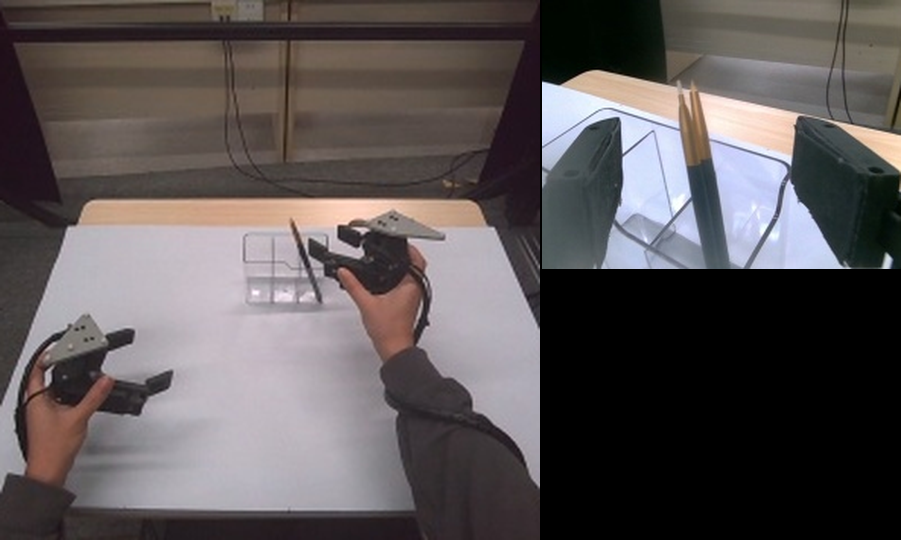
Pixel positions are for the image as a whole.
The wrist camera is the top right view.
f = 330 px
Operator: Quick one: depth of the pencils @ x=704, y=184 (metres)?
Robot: 0.164 m
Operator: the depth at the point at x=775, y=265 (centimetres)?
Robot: 17.1 cm
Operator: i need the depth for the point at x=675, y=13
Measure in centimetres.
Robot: 158.6 cm
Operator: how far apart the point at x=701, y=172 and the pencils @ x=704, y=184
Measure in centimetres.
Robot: 0.6 cm
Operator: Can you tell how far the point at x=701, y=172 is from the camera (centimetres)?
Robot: 16.4 cm
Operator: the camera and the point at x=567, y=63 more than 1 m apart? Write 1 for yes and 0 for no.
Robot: 1
